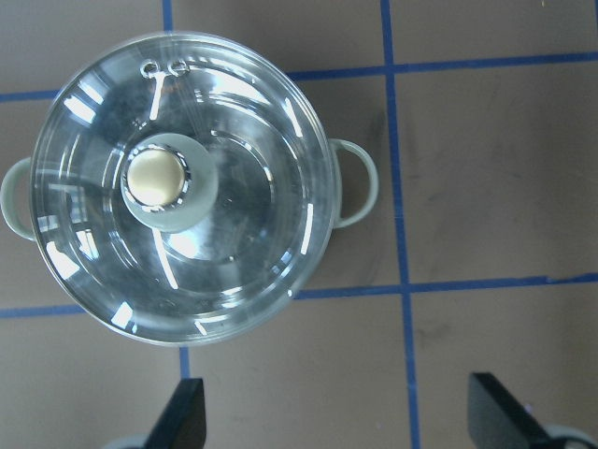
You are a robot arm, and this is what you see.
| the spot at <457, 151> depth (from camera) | 46.7 cm |
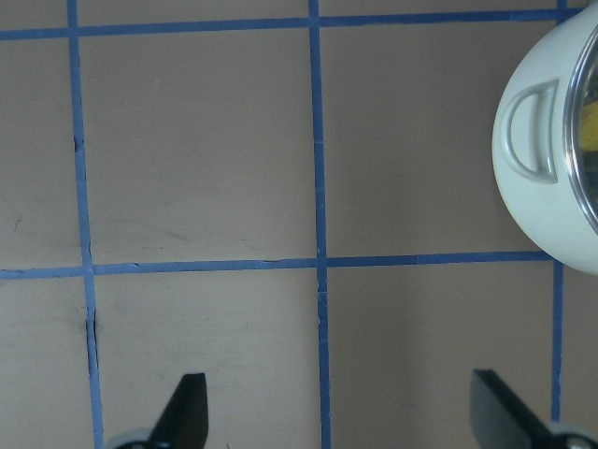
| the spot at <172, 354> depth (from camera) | 44.9 cm |
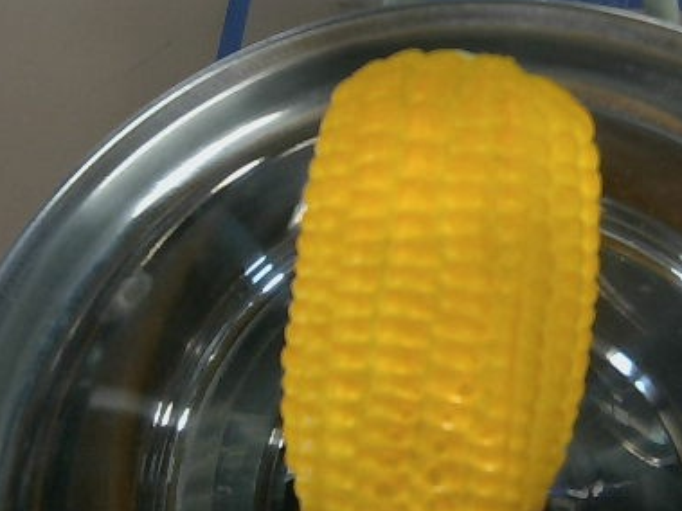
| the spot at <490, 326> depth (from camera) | 13.6 cm |
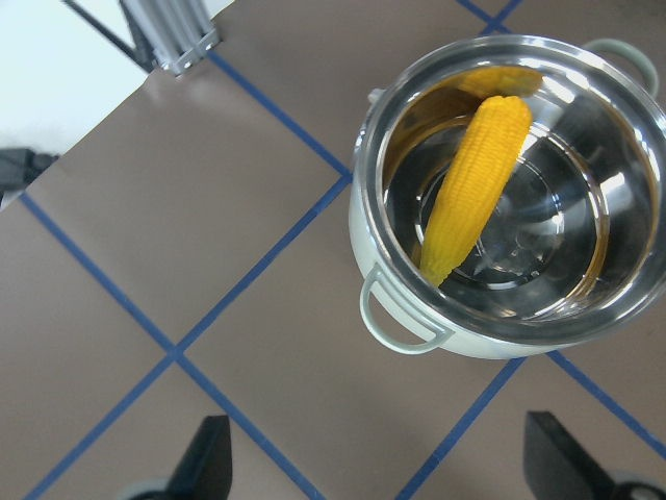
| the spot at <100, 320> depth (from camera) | 46.0 cm |
